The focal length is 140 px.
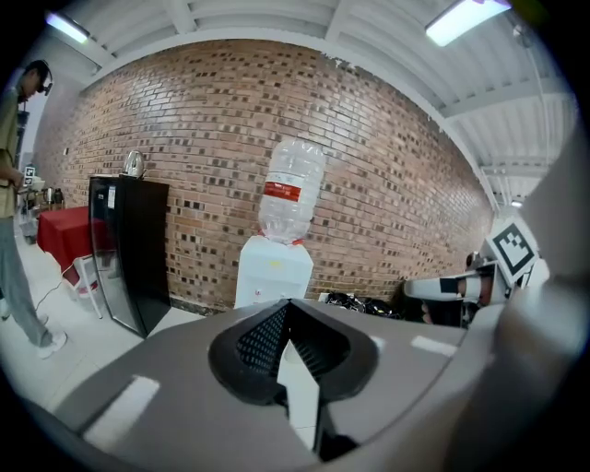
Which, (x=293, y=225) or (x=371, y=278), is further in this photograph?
(x=371, y=278)

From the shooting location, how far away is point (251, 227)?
0.906 m

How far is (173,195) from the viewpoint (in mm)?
776

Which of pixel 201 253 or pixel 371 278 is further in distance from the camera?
pixel 371 278

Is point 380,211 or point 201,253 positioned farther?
point 380,211

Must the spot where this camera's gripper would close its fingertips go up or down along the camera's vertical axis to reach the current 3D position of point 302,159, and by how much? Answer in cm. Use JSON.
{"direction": "up", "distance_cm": 34.4}

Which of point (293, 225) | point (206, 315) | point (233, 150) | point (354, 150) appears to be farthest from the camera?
point (206, 315)

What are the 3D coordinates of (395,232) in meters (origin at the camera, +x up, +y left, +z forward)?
(0.021, -0.899, 1.083)

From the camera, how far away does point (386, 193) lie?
98.8 cm

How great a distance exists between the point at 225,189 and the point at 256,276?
2.035 ft

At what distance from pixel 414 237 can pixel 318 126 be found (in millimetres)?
1328

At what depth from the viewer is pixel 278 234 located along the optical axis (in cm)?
58.3

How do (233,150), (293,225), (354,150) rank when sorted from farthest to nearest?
(354,150), (233,150), (293,225)

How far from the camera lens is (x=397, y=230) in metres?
1.081

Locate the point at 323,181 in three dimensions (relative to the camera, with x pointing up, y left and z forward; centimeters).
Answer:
(36.9, -19.8, 90.2)

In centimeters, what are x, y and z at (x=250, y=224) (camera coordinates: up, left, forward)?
(7.1, 29.1, 90.1)

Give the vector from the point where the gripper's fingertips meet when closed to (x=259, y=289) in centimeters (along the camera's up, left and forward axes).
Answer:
(-17.4, 15.4, 44.6)

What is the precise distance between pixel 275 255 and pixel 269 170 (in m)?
0.360

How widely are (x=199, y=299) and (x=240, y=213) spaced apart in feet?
2.666

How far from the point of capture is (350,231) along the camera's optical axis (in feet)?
3.326

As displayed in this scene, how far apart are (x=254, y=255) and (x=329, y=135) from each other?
0.930m

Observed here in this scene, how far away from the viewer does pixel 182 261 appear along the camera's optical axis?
0.885 metres

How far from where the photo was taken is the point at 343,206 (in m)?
0.962

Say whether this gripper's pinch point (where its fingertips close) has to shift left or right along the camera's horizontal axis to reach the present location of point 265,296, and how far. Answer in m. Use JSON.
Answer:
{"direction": "left", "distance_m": 0.134}

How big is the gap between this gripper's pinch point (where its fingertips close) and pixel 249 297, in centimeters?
54.3

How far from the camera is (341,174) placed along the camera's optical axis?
90.8 cm

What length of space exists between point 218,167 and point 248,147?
0.237 meters
